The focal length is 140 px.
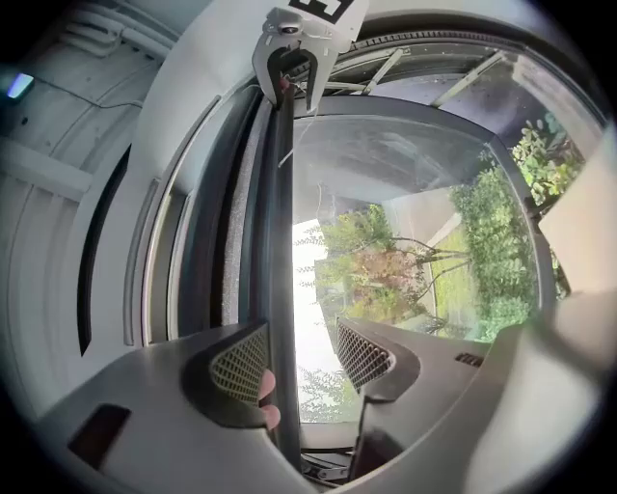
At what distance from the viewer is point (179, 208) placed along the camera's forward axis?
55.3cm

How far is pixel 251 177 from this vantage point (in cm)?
14.0

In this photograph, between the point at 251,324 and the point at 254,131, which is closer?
the point at 251,324

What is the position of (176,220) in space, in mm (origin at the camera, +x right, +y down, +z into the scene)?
(-603, -125, 539)

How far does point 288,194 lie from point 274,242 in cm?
5.4

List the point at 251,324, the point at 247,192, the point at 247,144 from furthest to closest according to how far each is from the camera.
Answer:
the point at 247,144 → the point at 247,192 → the point at 251,324

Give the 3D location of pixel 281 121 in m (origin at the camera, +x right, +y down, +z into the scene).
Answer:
(-0.036, -0.183, 0.171)

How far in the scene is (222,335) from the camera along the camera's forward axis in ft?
0.222

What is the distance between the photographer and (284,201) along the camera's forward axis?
0.140 m

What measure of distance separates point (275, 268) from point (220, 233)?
6.8 centimetres

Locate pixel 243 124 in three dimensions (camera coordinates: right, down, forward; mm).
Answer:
(-97, -187, 174)

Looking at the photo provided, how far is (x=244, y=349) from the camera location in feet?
0.237

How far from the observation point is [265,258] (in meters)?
0.122

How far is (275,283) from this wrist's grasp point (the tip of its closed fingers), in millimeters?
43

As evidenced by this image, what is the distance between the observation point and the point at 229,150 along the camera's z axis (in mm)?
154

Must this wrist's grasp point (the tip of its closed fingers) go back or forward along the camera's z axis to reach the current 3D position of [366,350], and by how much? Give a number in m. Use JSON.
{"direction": "back", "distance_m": 0.040}

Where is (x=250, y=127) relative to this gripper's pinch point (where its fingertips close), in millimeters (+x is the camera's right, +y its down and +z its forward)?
(-93, -232, 64)

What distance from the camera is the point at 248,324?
93 mm

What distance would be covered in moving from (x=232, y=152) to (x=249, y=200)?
3.51 inches

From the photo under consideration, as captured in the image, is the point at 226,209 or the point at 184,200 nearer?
the point at 226,209

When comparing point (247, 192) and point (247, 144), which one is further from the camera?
point (247, 144)

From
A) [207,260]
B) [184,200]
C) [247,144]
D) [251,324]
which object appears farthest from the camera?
[184,200]

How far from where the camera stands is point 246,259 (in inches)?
4.76

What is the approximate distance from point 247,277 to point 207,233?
5.7 cm

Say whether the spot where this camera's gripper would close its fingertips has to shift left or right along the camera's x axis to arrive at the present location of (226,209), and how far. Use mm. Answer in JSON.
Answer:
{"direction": "left", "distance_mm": 94}

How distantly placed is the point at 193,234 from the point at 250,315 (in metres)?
0.089

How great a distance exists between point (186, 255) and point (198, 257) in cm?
1.2
